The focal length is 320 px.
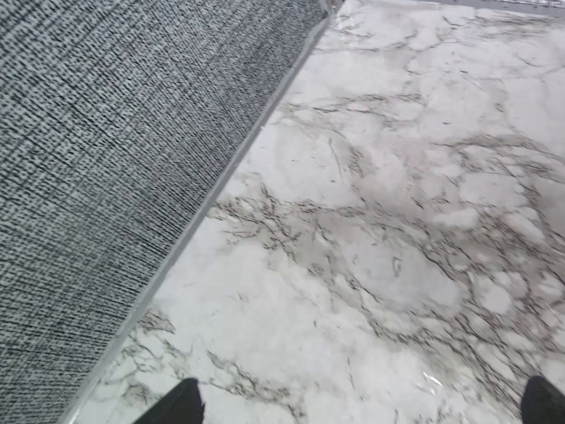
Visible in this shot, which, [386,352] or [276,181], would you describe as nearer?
[386,352]

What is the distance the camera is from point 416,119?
1.035 ft

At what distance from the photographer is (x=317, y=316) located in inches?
10.68

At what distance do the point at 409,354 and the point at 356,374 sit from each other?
0.043 m

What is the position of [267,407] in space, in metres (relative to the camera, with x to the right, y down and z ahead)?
(-0.008, 0.141, 0.258)

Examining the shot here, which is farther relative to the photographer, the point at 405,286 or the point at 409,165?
the point at 409,165

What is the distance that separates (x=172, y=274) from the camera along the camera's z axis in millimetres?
344

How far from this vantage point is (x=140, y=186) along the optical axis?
369 mm

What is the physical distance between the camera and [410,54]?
0.355 m

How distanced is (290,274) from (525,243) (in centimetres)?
20.2

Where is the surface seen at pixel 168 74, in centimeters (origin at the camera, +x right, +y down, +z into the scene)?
(-10.8, -12.9, 35.7)

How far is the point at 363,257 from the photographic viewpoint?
277mm

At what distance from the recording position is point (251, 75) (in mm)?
432

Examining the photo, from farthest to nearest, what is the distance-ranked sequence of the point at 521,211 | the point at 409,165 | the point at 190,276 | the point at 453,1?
the point at 453,1 > the point at 190,276 > the point at 409,165 > the point at 521,211

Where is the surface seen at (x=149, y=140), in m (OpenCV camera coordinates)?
(-0.127, -0.067, 0.363)

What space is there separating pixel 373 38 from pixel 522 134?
211 millimetres

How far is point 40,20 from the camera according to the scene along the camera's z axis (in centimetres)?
28.2

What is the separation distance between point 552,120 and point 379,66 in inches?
7.50

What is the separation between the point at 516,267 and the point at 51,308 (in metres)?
0.404

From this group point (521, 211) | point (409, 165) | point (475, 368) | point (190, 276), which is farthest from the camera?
point (190, 276)

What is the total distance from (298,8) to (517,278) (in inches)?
16.80

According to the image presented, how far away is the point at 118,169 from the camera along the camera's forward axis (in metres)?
0.350
